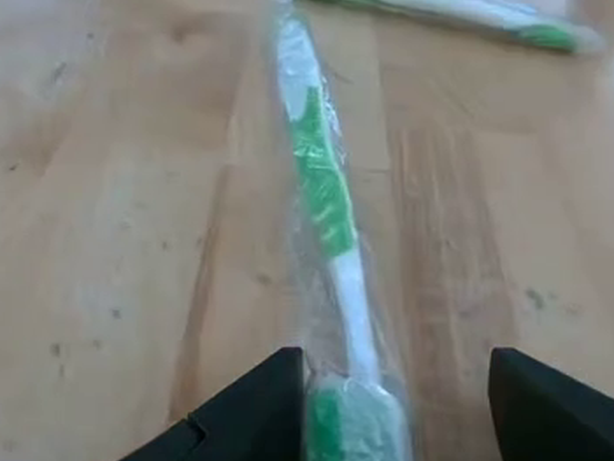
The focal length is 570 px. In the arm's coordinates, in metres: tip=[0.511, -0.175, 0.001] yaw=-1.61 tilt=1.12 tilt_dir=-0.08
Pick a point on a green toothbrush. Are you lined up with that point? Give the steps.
Green toothbrush: at (356, 428)
Going straight down, the gripper lands at: (392, 367)
Gap right in the image ≈ -0.008 m
Gap up in the image ≈ -0.017 m
Image right, in the arm's axes = (cos(yaw), sin(yaw)) = (cos(-1.61), sin(-1.61)) = (-0.039, -0.999)
Image up, in the arm's axes = (-sin(yaw), cos(yaw)) = (0.999, -0.039)
Move = gap right × image right + gap up × image up = -0.008 × (-0.039, -0.999) + (-0.017) × (0.999, -0.039) = (-0.017, 0.009) m
New position = tip + move = (0.511, -0.175) + (-0.017, 0.009) = (0.494, -0.166) m
Length of the move = √((-0.017)² + 0.009²) = 0.019 m
Lined up (within 0.02 m)? 0.019 < 0.02, so yes
